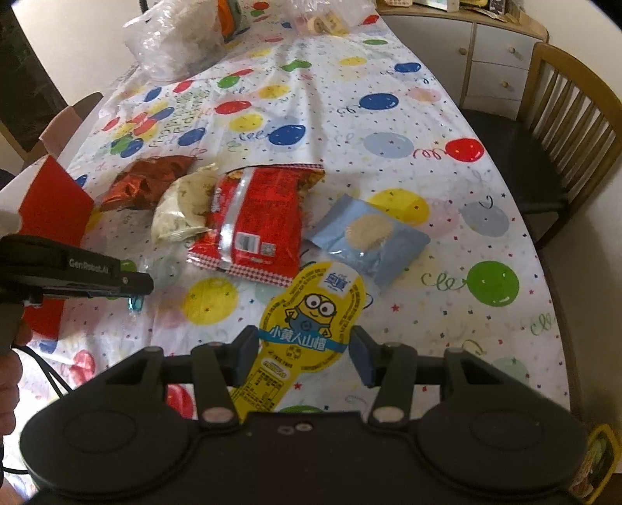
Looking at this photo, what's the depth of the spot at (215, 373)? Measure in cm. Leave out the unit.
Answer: 7.6
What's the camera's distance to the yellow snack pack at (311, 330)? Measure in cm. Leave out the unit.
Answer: 15.0
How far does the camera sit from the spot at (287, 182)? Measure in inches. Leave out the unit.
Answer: 9.0
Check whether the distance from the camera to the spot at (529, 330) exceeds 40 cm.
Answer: no
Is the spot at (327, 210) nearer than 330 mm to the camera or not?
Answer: yes
